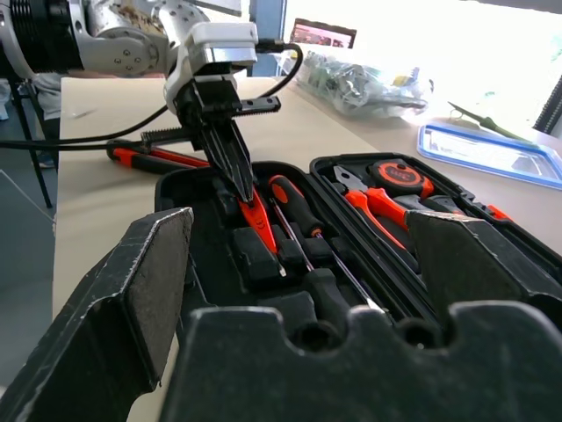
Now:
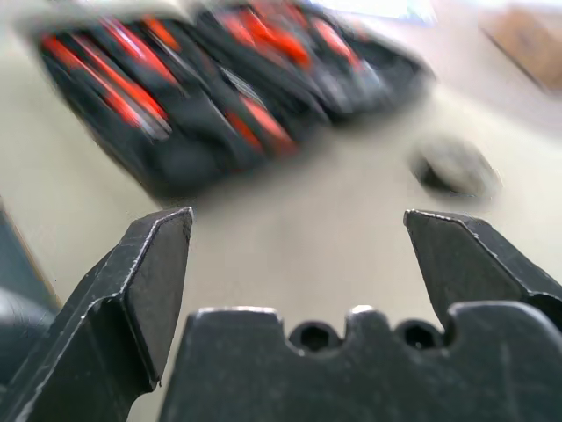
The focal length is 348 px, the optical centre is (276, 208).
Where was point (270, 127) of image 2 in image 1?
hidden
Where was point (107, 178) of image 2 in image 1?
hidden
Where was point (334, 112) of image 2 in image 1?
hidden
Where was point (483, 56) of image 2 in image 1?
out of view
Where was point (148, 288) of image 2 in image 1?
on the gripper
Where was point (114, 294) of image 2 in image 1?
on the gripper
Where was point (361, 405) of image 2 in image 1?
on the gripper
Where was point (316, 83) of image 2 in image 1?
hidden
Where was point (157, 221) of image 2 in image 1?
on the gripper
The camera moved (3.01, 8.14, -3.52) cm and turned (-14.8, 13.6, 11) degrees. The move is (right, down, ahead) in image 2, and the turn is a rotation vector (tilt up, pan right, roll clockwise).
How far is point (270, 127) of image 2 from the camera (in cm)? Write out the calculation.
Same point in image 1: hidden, so can't triangulate
Estimated depth ≈ 24.3 cm
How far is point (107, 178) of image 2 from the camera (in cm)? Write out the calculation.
Same point in image 1: hidden, so can't triangulate
Estimated depth ≈ 21.7 cm
